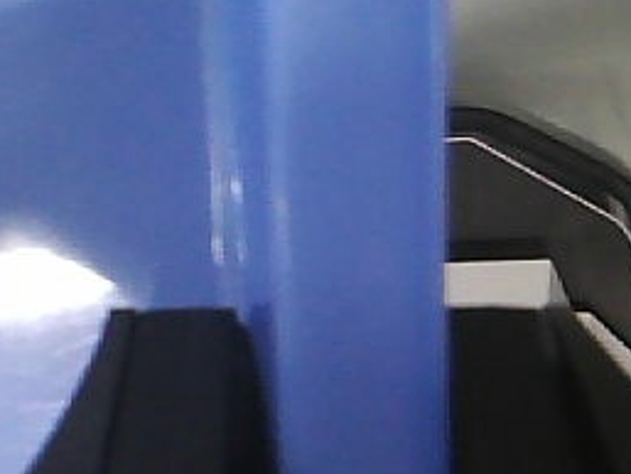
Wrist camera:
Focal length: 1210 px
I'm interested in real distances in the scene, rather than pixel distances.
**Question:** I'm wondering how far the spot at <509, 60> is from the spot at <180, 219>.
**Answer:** approx. 92.7 centimeters

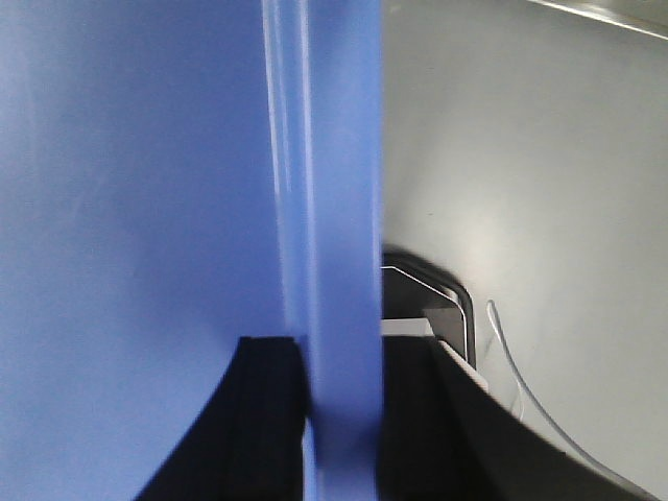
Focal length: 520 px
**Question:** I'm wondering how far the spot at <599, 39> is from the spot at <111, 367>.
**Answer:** approx. 109.6 centimeters

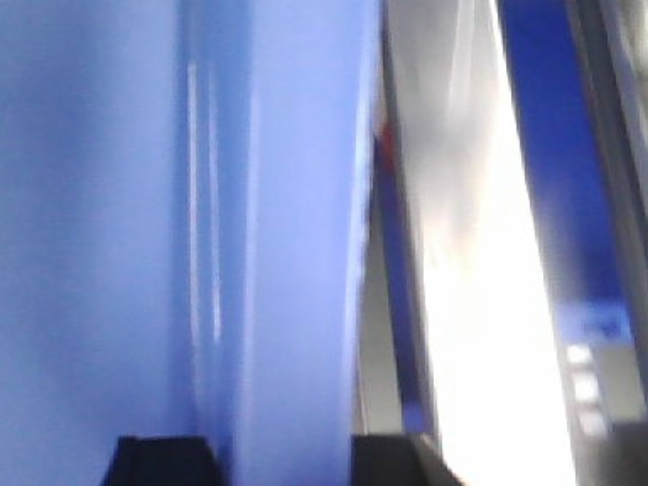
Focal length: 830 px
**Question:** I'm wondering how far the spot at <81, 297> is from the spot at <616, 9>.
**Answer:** approx. 19.4 centimeters

